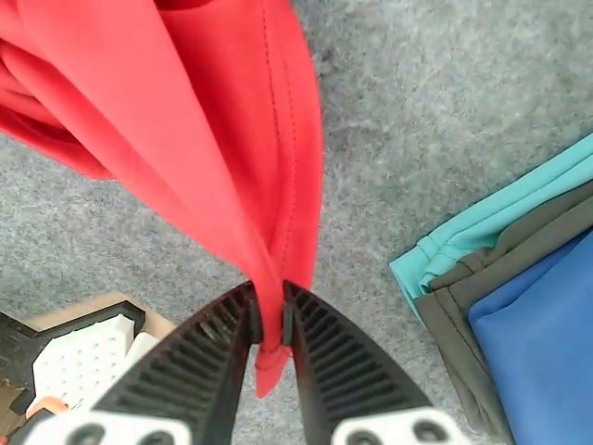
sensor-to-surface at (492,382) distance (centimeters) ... 21
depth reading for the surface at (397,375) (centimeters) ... 9
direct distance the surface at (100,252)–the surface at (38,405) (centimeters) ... 10
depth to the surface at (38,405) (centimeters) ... 24
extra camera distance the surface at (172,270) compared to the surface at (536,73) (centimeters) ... 3
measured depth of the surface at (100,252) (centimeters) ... 23
